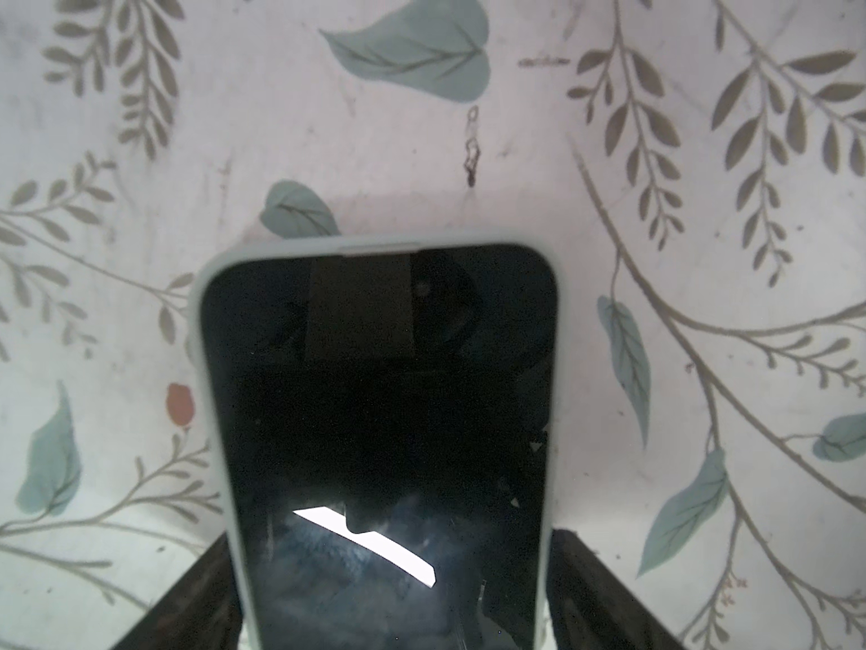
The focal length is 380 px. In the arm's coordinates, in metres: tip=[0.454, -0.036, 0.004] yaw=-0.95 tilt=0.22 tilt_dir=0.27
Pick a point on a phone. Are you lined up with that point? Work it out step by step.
Phone: at (380, 412)
Going straight down, the gripper lands at: (402, 549)
Error right in the image ≈ -0.005 m
Error up in the image ≈ 0.040 m
Image right, in the arm's axes = (cos(yaw), sin(yaw)) = (cos(-0.95), sin(-0.95)) = (0.582, -0.813)
Image up, in the arm's axes = (-sin(yaw), cos(yaw)) = (0.813, 0.582)
Move = error right * image right + error up * image up = -0.005 * (0.582, -0.813) + 0.040 * (0.813, 0.582) = (0.030, 0.027) m
Target = tip + move = (0.454, -0.036) + (0.030, 0.027) = (0.484, -0.009) m
Distance to move = sqrt(0.030^2 + 0.027^2) = 0.040 m
Lined up (within 0.02 m)? 0.040 >= 0.02, so no
